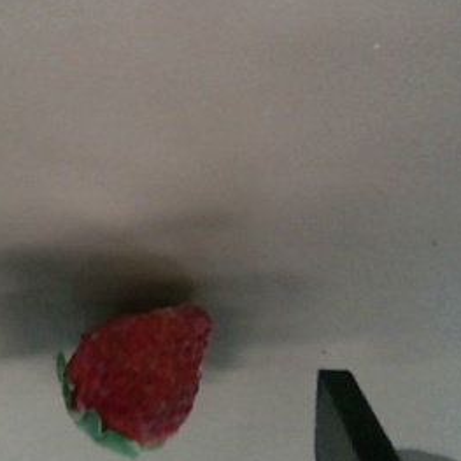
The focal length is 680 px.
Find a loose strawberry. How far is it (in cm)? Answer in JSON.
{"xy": [137, 374], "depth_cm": 14.8}
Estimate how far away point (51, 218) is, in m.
0.152
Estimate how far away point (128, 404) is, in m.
0.146
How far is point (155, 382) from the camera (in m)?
0.148
